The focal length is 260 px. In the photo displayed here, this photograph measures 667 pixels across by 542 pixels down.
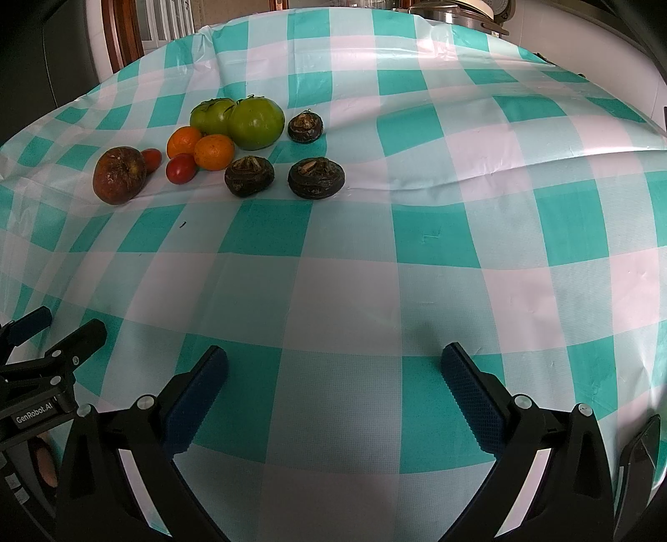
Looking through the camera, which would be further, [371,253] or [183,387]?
[371,253]

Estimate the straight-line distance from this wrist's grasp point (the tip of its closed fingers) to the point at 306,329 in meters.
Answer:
0.019

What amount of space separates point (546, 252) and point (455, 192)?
83 millimetres

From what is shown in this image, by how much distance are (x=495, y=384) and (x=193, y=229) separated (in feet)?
0.673

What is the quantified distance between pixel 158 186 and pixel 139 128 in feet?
0.561

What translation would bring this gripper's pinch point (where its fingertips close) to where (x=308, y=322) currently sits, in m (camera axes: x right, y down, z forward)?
(-0.014, -0.014, -0.001)

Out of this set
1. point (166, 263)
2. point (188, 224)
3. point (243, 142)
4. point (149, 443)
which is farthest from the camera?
point (243, 142)

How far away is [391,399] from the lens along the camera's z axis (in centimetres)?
10.4

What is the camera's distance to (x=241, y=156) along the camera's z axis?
235 millimetres

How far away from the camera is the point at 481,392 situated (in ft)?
0.234

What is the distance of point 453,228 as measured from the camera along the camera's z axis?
164 millimetres

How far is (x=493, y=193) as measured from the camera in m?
0.156

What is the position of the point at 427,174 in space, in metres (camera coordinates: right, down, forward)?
(0.074, -0.081, 0.183)

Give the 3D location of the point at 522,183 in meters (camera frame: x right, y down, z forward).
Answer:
(0.136, -0.068, 0.140)

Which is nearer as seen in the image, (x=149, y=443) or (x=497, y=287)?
(x=149, y=443)

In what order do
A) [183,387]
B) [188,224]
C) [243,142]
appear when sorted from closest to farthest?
[183,387] < [188,224] < [243,142]

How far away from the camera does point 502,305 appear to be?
5.10 inches

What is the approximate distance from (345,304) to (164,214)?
0.179 metres

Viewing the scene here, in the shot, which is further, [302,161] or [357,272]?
[302,161]

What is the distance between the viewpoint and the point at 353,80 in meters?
0.248

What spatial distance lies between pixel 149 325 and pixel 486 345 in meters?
0.194

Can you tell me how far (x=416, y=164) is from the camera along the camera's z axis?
0.187 meters

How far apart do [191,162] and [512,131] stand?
11.05 inches

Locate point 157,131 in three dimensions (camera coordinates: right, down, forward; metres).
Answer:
(-0.258, -0.212, 0.263)

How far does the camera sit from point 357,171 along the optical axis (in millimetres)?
206

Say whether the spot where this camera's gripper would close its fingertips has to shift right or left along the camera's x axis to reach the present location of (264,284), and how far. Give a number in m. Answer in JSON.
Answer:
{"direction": "left", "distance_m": 0.041}

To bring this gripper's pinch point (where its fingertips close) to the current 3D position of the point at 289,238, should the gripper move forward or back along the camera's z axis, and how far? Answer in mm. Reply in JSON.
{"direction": "forward", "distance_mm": 33}
